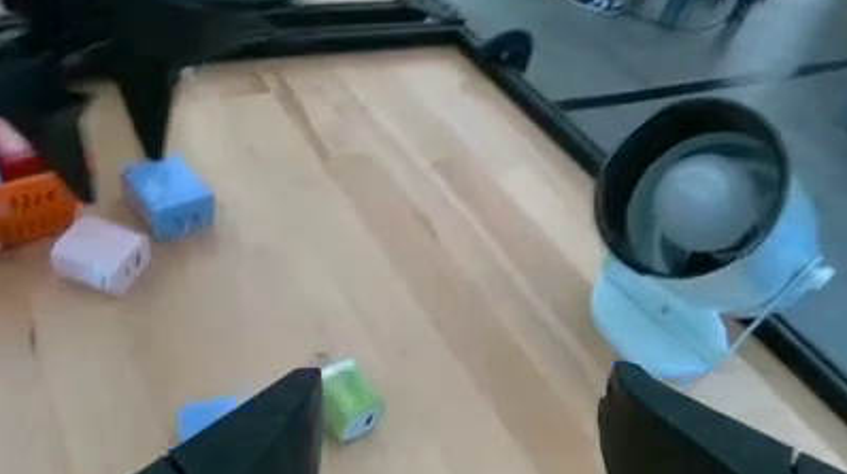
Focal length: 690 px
- If the white round desk fan located at (707, 222) had been mistakenly moved to exactly where the block located at (101, 251) is, which way would it need to go back in the image, right or left?
1. left
2. right
- 2
- To drag a cursor across this photo from the block located at (101, 251) to the white round desk fan located at (707, 222), which way would you move the mouse, left or right?
1. left
2. right
- 2
